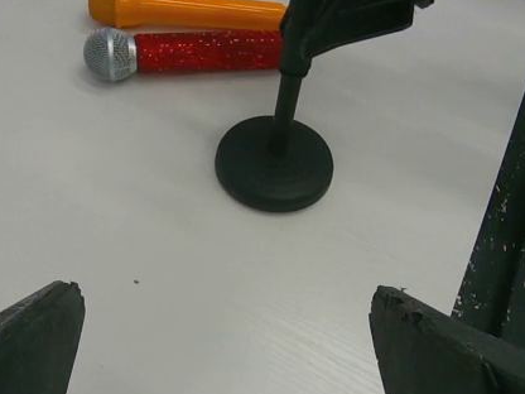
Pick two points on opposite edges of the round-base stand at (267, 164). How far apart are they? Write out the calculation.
True size ≈ 10.8 cm
Opposite edges: (216, 164), (332, 164)
Apparent size = 332 - 216 = 116 px
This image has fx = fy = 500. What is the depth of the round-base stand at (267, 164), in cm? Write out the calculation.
Distance = focal length × true size / apparent size = 500 × 10.8 / 116 = 46.6 cm
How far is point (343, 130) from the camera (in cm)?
50.3
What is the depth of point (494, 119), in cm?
53.7
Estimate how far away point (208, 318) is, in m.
0.384
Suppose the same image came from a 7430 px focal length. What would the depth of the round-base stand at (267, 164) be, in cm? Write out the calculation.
Distance = focal length × true size / apparent size = 7430 × 10.8 / 116 = 691.8 cm
